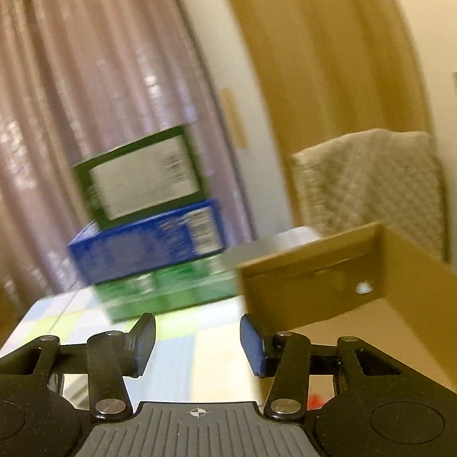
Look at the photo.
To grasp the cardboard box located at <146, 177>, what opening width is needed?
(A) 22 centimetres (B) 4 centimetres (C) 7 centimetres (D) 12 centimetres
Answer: D
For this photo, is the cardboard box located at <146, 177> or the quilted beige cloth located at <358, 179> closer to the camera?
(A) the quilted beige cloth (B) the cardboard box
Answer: B
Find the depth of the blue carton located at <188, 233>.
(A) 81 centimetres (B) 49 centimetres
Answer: B
